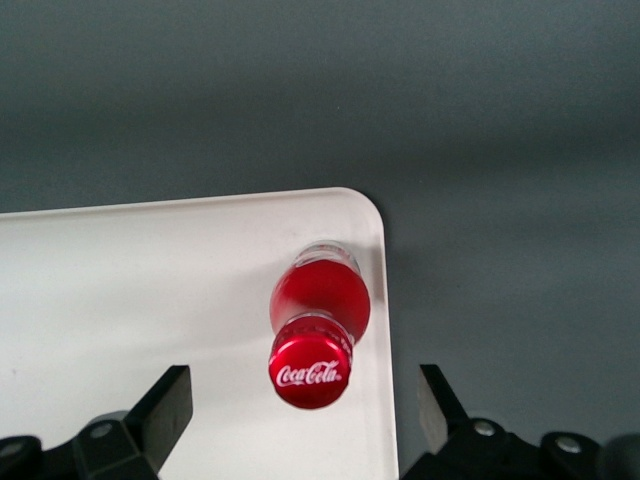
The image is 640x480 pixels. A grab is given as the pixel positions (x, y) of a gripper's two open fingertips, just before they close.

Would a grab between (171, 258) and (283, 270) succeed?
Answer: No

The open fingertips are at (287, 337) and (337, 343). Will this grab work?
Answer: No

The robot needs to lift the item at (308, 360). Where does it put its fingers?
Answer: [[250, 336], [374, 344]]

